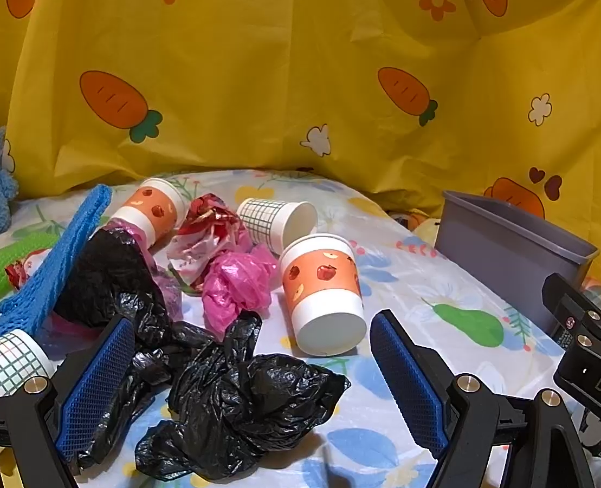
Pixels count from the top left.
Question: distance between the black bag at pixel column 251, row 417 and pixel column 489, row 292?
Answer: It comes to 322 mm.

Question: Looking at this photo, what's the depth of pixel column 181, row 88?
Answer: 467 mm or so.

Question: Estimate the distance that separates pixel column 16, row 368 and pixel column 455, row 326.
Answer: That's roughly 357 mm.

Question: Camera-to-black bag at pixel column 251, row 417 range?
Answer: 151 mm.

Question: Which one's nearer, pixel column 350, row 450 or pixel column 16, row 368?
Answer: It's pixel column 16, row 368.

